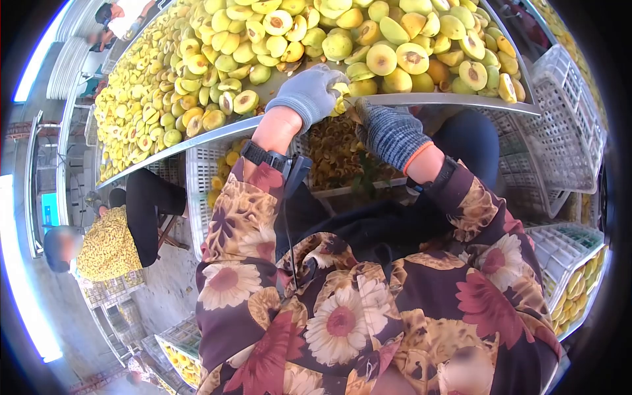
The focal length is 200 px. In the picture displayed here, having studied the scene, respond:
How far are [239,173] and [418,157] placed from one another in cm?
23.4

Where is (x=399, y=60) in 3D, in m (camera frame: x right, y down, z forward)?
(0.161, -0.248, 0.272)

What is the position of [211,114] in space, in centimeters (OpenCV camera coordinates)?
(-24.7, -21.4, 43.6)

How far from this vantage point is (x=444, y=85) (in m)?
0.299

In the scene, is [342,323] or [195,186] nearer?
[342,323]

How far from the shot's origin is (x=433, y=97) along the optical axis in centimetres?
27.9

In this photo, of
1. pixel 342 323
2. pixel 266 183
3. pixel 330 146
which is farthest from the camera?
pixel 330 146

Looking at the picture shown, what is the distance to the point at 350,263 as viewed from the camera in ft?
0.990

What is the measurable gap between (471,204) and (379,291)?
0.562 ft

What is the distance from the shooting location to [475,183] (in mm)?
209

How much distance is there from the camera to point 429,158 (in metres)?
0.230

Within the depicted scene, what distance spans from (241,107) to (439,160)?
0.405 m

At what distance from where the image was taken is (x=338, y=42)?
305 mm

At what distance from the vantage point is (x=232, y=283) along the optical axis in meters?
0.213

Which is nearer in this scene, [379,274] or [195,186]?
[379,274]

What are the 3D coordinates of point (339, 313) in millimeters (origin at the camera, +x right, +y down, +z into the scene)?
(32, 120, 188)

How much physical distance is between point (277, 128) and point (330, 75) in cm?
11.5

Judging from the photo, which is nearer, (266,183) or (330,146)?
(266,183)

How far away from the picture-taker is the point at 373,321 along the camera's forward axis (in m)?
0.169

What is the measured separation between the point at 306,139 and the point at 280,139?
47.1cm

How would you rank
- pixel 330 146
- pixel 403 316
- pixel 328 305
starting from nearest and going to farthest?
1. pixel 403 316
2. pixel 328 305
3. pixel 330 146

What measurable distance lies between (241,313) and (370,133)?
28.5 centimetres

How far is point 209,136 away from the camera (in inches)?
16.85
